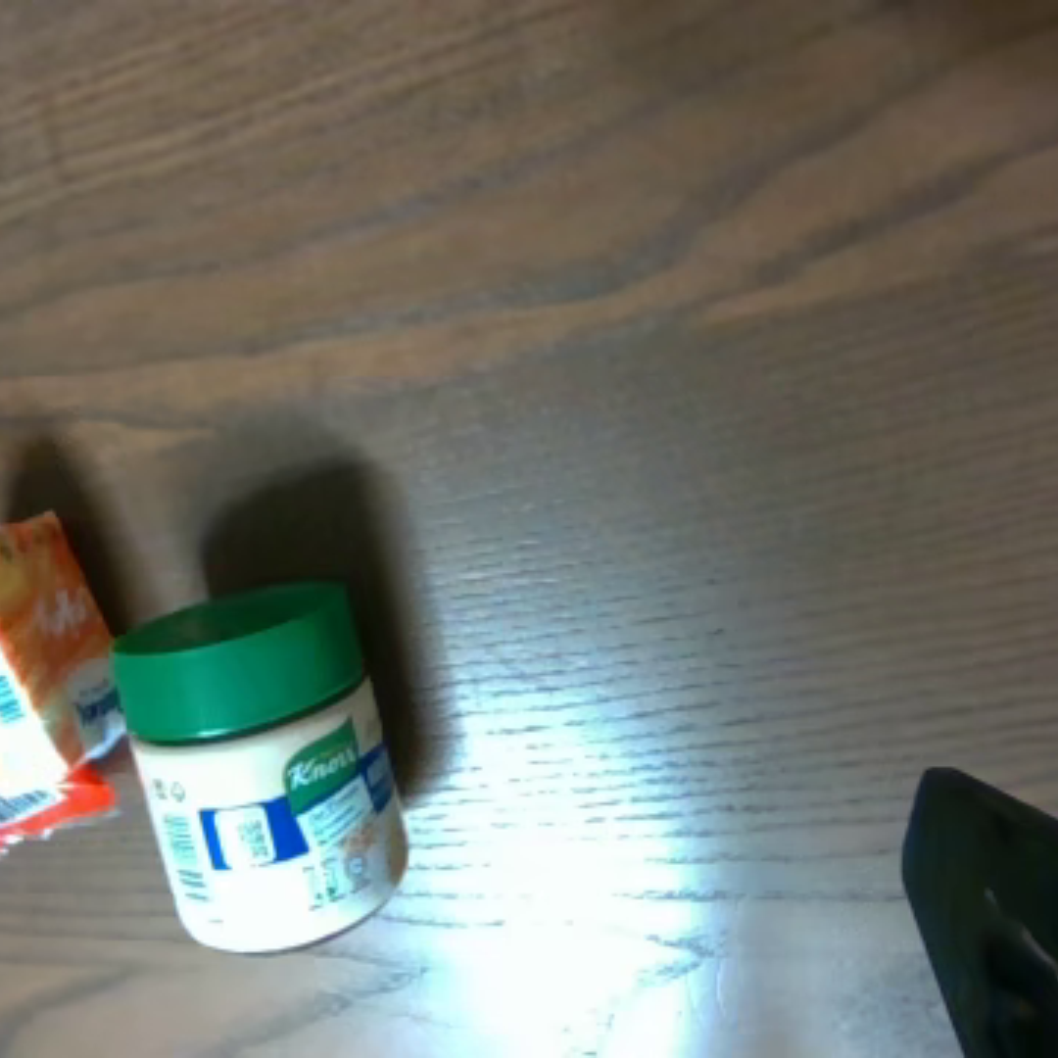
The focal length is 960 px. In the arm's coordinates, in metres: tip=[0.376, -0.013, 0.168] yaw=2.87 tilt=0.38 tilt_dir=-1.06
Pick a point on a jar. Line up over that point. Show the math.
Jar: pixel (248, 700)
Where the gripper would land: (578, 551)
Error right in the image: about -0.072 m
Error up in the image: about -0.031 m
Image right, in the arm's axes = (cos(yaw), sin(yaw)) = (cos(2.87), sin(2.87)) = (-0.963, 0.268)
Image up, in the arm's axes = (-sin(yaw), cos(yaw)) = (-0.268, -0.963)
Move = error right * image right + error up * image up = -0.072 * (-0.963, 0.268) + (-0.031) * (-0.268, -0.963) = (0.078, 0.011) m
Goal = tip + move = (0.376, -0.013) + (0.078, 0.011) = (0.454, -0.002) m
Length of the move = sqrt(0.078^2 + 0.011^2) = 0.079 m
Lined up already (within 0.02 m)? 0.079 >= 0.02, so no
